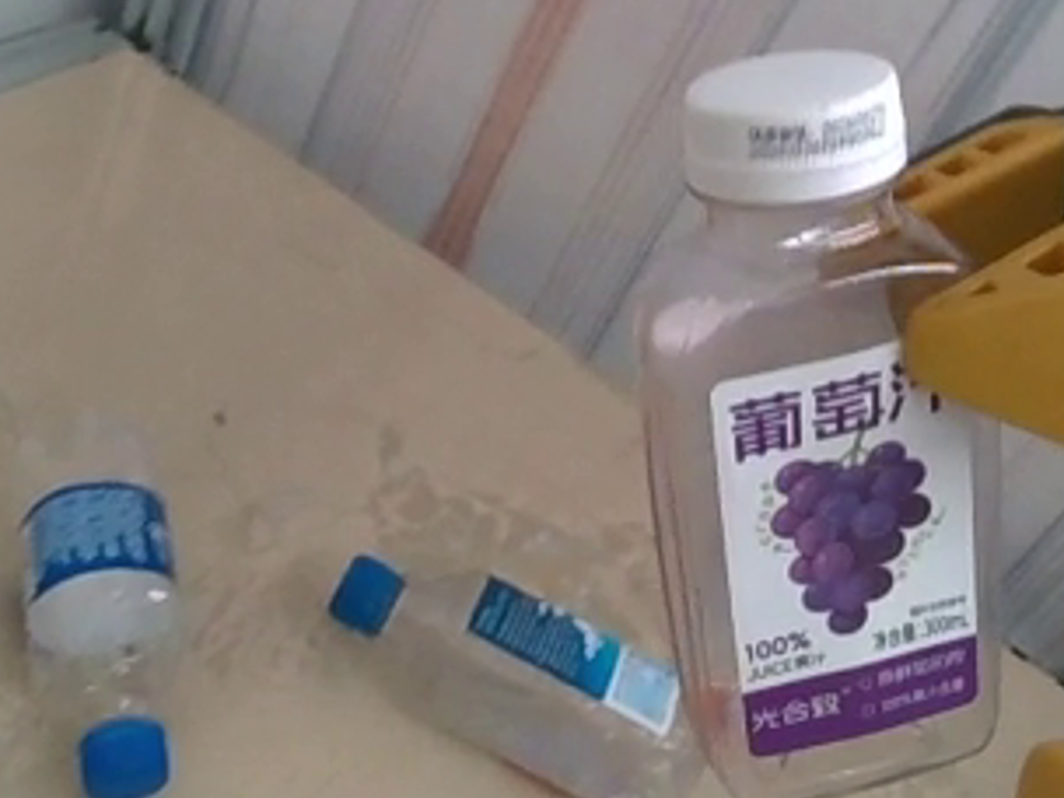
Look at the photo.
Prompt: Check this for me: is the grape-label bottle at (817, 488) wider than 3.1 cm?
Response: Yep.

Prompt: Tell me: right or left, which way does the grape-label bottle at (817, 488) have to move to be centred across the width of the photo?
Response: left

